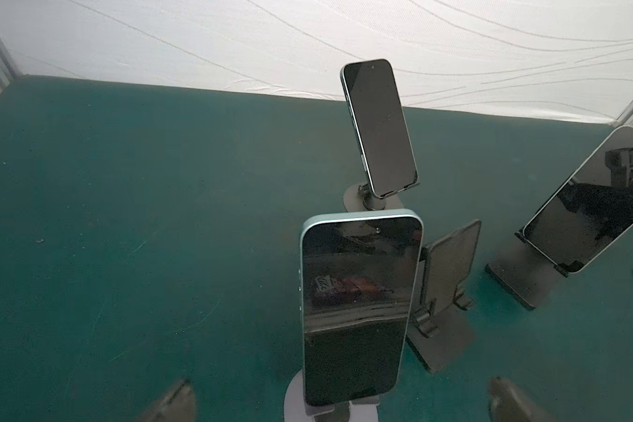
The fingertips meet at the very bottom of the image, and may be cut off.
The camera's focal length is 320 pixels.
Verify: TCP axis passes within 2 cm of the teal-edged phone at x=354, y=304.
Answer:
no
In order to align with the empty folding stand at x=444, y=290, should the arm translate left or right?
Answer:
right
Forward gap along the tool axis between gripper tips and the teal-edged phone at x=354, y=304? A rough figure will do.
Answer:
about 9 cm
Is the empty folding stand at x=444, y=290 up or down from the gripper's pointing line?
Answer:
down
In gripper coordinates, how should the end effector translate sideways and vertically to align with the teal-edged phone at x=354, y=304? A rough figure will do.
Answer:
1 cm right, 4 cm down
